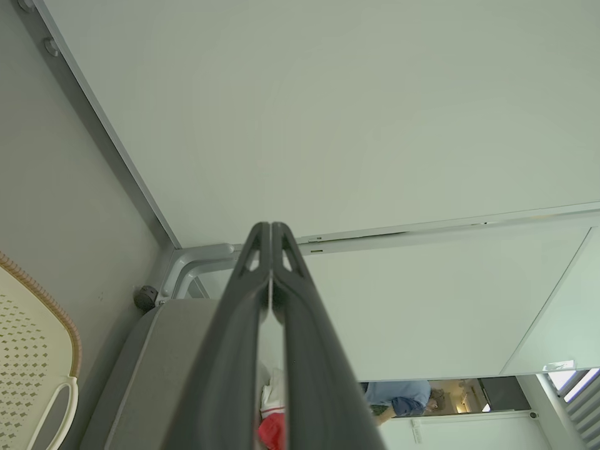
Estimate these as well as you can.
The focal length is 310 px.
What distance separates the surface at (112, 104) from the camera? I need it in cm. Roughly is fine. Write numbers in words. -> Fifty-nine centimetres.
Tell which is farther away: the surface at (285, 151) or the surface at (561, 217). -> The surface at (561, 217).
Give the depth of the surface at (345, 314) relative to the camera. I need it in cm. Roughly is fine. Write numbers in words. -> One hundred fourteen centimetres.
If I drew a straight line from the surface at (561, 217) to the surface at (345, 314), how long would it be? I need it in cm. Roughly is fine. Write numbers in words. -> Sixty-eight centimetres.
Measure the straight-line distance from the surface at (112, 104) to the surface at (442, 237). I need it in cm. Roughly is fine. Write numbers in words. -> Eighty-eight centimetres.
Estimate the distance between the camera and the surface at (493, 103). I need it in cm. Roughly is fine. Write numbers in words. -> Sixty-three centimetres.
